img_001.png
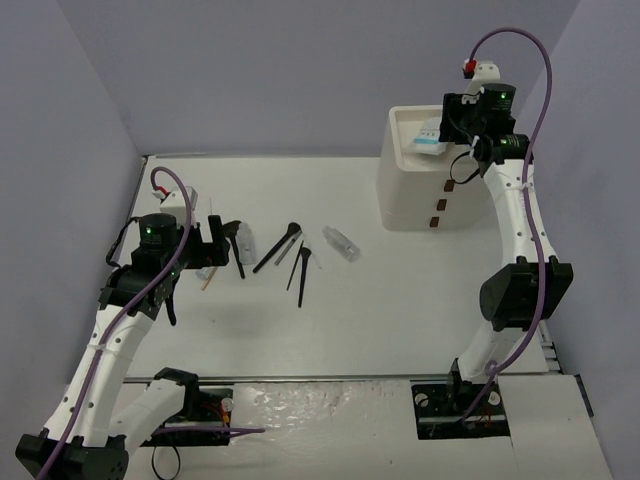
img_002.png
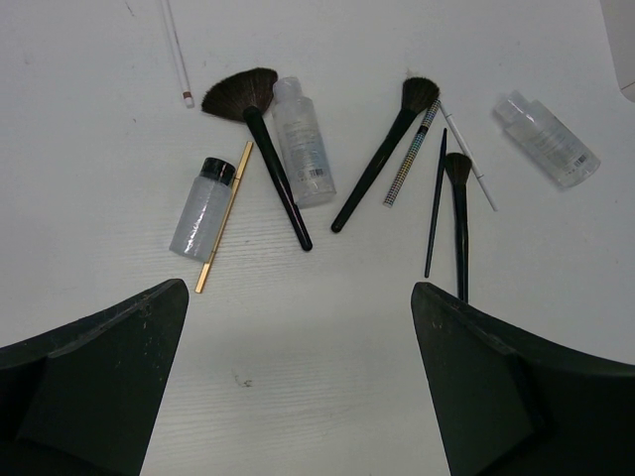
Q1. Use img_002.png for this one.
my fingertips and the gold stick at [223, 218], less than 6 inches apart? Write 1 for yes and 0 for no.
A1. 0

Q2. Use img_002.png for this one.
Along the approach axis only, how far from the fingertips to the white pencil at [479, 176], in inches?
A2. 9.3 inches.

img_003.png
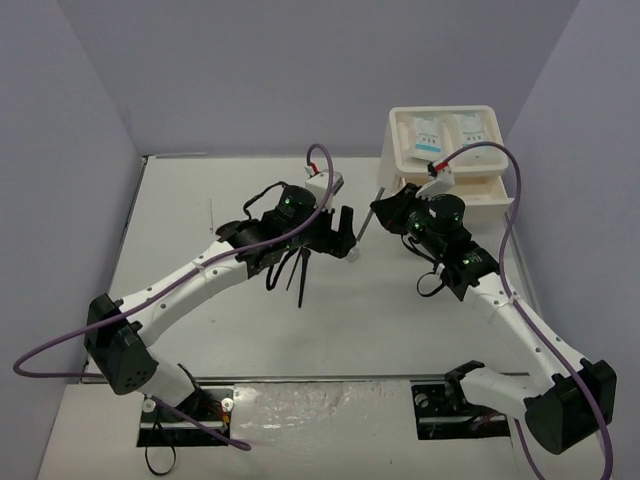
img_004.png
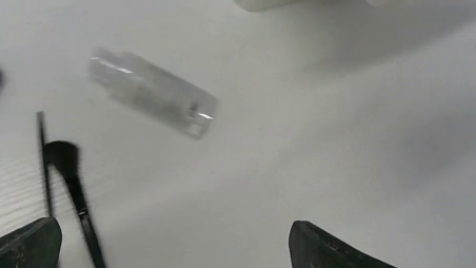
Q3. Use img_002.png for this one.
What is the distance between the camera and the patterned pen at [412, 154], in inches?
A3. 15.6 inches.

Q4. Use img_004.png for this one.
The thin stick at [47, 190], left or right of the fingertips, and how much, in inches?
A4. Left 4.6 inches.

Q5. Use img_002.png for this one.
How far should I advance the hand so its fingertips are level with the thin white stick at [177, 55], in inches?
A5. 11.8 inches.

